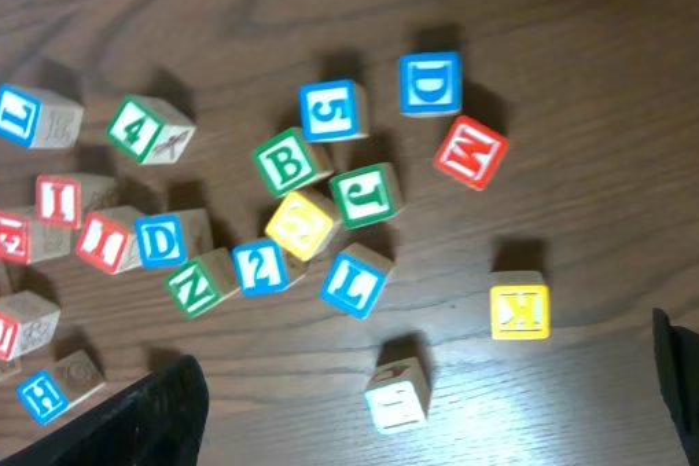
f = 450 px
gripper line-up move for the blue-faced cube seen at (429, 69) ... right by 1 centimeter, then up by 4 centimeters
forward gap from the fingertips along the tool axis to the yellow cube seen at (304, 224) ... 15 centimeters
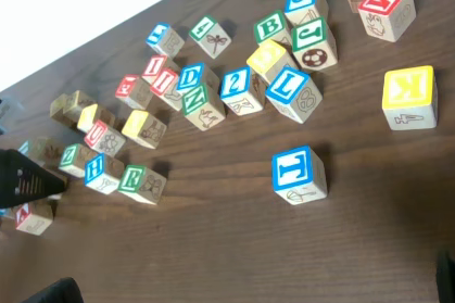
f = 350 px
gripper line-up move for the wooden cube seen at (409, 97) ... right by 10 centimeters, then up by 2 centimeters
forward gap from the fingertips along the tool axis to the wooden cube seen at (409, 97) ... 15 centimeters
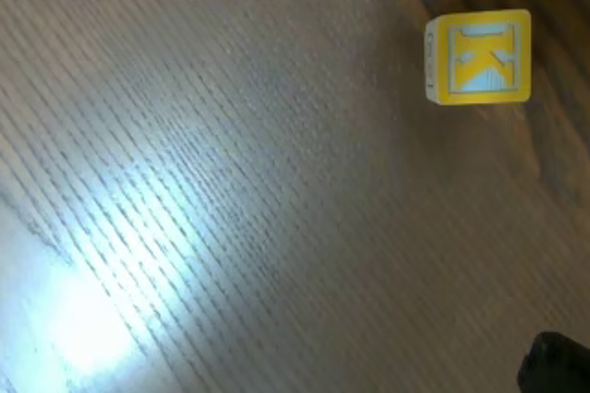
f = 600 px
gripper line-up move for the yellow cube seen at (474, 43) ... right by 8 centimeters, then up by 2 centimeters
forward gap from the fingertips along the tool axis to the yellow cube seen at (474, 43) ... 12 centimeters
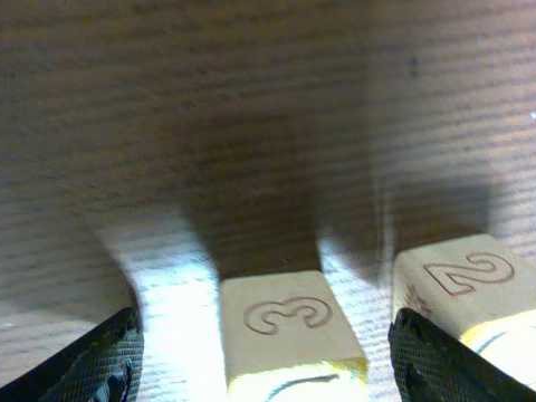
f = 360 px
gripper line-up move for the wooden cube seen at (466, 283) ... right by 5 centimeters, then up by 2 centimeters
